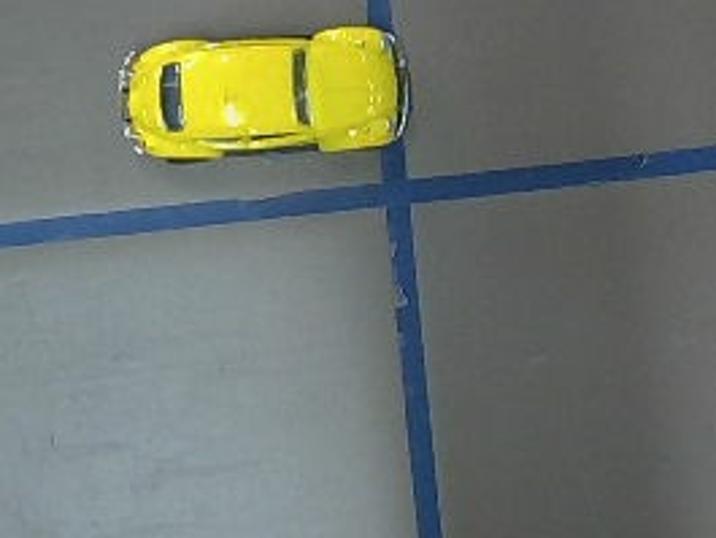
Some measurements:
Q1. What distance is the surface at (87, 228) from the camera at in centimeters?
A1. Around 50.9 centimeters.

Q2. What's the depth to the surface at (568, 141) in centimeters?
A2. The camera is 51.1 centimeters from the surface at (568, 141).

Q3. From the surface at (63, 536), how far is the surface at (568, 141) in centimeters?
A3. It comes to 26.4 centimeters.

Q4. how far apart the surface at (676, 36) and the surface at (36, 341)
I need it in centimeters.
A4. About 28.9 centimeters, straight-line.

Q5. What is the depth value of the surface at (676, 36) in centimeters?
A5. It's 50.9 centimeters away.

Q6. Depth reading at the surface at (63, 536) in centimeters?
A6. 51.6 centimeters from the camera.

